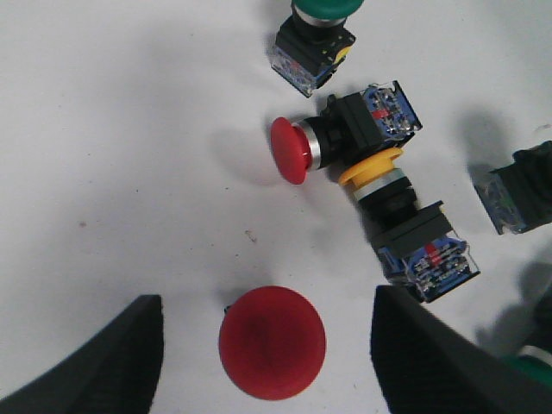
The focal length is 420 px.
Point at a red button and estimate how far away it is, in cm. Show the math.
Location: (272, 336)
Opposite edges: (219, 343), (325, 343)
Span in the image = 325 - 219 = 106 px
Actual span ~ 3.6 cm
Distance = focal length * actual span / span in the image = 420 * 3.6 / 106 = 14.3 cm
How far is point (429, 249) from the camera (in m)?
0.20
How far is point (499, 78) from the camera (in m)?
0.26
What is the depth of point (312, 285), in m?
0.22
